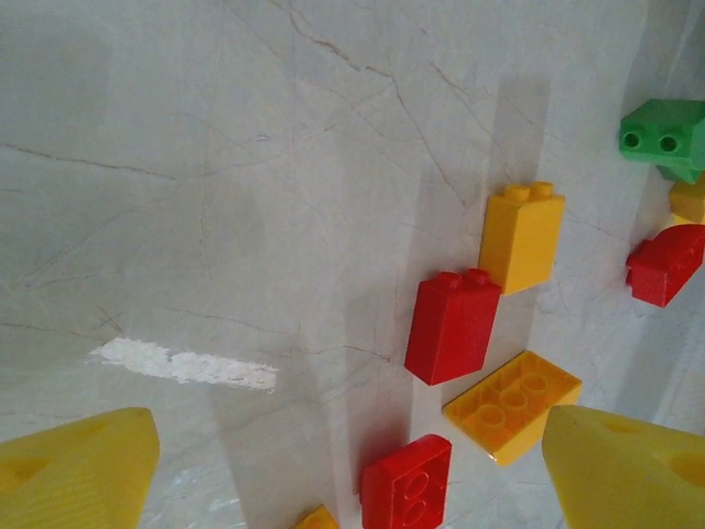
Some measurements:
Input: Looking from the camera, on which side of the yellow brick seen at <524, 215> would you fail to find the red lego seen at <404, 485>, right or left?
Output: right
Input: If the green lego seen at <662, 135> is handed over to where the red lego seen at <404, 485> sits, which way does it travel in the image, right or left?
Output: left
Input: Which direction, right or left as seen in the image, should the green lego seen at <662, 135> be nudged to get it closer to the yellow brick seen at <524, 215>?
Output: left
